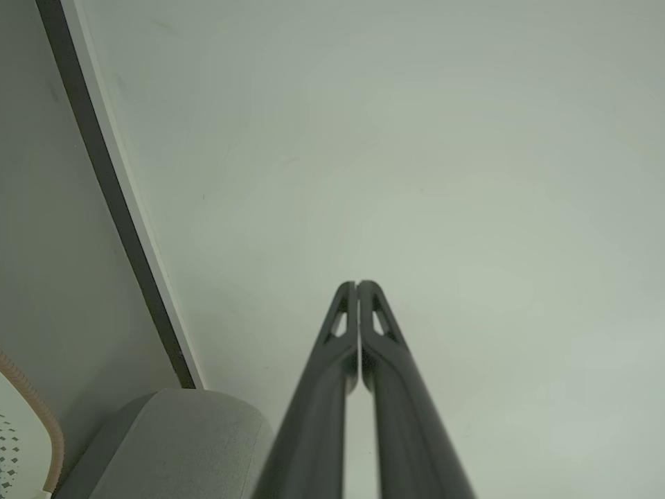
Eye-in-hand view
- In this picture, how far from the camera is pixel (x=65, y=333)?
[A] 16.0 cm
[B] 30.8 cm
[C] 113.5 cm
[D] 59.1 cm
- D
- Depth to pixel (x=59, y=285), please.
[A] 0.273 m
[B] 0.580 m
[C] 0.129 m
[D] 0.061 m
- B
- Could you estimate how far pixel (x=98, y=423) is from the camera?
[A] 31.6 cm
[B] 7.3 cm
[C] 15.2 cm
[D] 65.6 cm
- D
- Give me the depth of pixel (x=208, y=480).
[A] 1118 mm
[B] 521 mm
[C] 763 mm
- B
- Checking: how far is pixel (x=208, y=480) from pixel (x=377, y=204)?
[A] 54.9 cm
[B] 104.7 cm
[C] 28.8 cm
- A
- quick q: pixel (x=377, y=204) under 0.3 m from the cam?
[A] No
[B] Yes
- A
